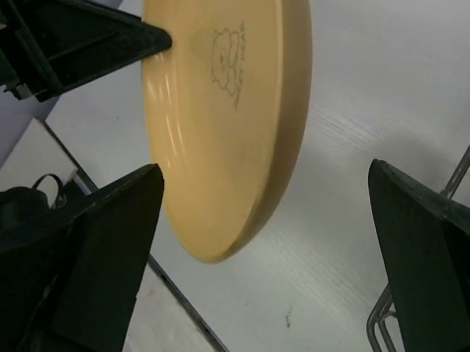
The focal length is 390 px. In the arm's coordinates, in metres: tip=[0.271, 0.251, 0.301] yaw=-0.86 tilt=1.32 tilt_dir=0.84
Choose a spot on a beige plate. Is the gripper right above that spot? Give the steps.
Beige plate: pixel (228, 92)
Where the gripper would land: (404, 241)
Offset right in the image ≈ -0.038 m
Offset up in the image ≈ 0.054 m
Image right, in the arm's axes = (cos(yaw), sin(yaw)) = (cos(-0.86), sin(-0.86)) = (0.652, -0.758)
Image up, in the arm's axes = (-sin(yaw), cos(yaw)) = (0.758, 0.652)
Move = offset right × image right + offset up × image up = -0.038 × (0.652, -0.758) + 0.054 × (0.758, 0.652) = (0.016, 0.064) m
Goal = tip + move = (0.271, 0.251) + (0.016, 0.064) = (0.287, 0.315) m
Distance to move = √(0.016² + 0.064²) = 0.066 m
Lined up (within 0.02 m)? 0.066 ≥ 0.02, so no
